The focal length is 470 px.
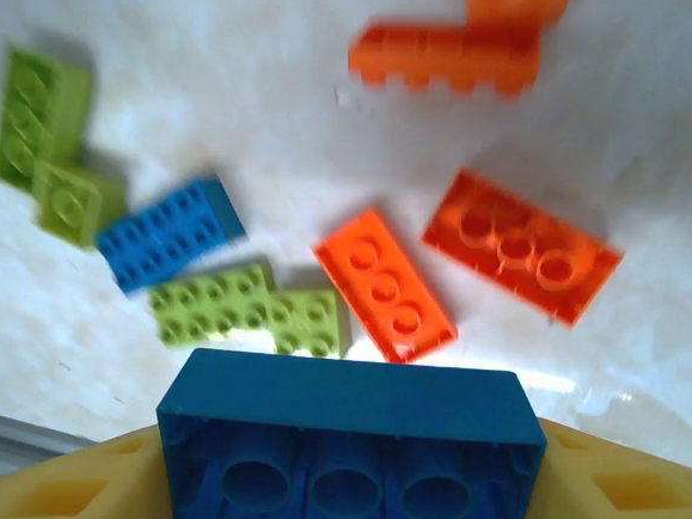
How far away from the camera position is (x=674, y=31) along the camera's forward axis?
0.541 feet

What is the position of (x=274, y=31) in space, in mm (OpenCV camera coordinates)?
(-30, -97, 200)

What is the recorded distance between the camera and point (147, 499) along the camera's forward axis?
0.247 feet

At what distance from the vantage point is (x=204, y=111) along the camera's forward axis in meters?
0.215

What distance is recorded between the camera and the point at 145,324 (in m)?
0.244

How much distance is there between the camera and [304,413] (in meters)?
0.076

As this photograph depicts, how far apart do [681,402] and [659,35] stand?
0.454 ft

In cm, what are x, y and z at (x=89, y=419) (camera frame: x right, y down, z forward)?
(-14.9, 9.3, 26.7)

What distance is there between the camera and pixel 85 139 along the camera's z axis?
23.3 cm

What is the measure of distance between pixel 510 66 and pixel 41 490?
16.1cm

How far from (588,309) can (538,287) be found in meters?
0.033

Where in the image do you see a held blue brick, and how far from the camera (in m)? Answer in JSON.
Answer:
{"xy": [351, 457], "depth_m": 0.076}

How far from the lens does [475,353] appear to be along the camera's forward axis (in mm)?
202

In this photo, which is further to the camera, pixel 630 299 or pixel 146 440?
pixel 630 299

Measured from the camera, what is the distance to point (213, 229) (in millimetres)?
203

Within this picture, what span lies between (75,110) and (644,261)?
0.255 m

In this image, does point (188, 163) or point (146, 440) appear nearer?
point (146, 440)

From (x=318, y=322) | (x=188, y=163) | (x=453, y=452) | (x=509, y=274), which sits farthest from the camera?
(x=188, y=163)
